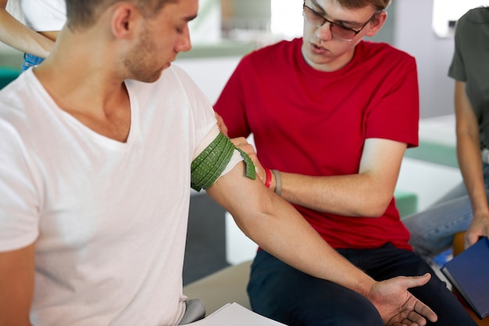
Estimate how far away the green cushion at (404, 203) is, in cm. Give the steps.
Endpoints: (401, 190), (401, 218)
True span ≈ 12.1 cm
Apparent span = 218 - 190 = 28 px
Focal length ≈ 630 px
Depth = focal length · true span / apparent span = 630 · 12.1 / 28 = 272.2 cm
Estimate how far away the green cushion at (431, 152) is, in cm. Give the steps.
Endpoints: (406, 151), (457, 161)
True span ≈ 25.9 cm
Apparent span = √((457 - 406)² + (161 - 151)²) = 52 px
Depth = focal length · true span / apparent span = 630 · 25.9 / 52 = 313.8 cm
